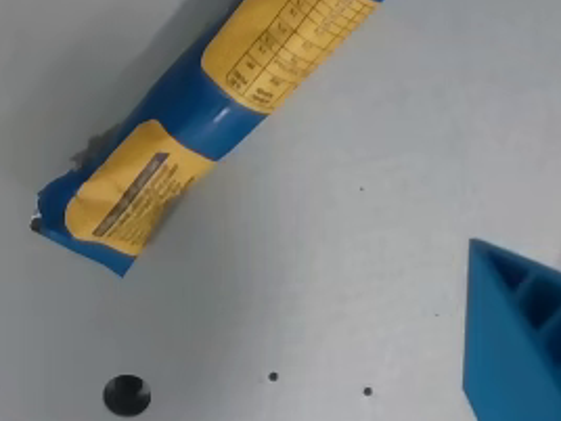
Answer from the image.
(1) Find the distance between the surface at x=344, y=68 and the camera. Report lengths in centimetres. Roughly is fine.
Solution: Around 43 centimetres.
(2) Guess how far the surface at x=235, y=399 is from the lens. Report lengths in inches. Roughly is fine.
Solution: That's 19 inches.
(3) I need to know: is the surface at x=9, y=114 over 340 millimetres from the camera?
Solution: Yep.
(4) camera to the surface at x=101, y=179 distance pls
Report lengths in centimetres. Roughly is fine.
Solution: Its depth is about 40 centimetres.
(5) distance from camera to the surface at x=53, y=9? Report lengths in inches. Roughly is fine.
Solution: Approximately 16 inches.
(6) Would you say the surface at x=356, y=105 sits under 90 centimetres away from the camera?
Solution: Yep.
